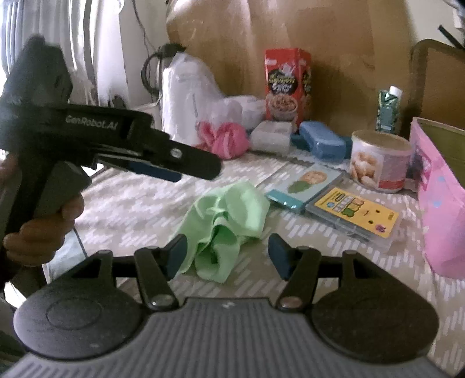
(1) I'm wondering whether the pink cloth seen at <228, 142> is less wide than 5 cm. Reply YES or NO.
Solution: NO
(2) So which is further, the red snack box seen at <288, 70> or the pink cloth seen at <228, 142>?
Solution: the red snack box
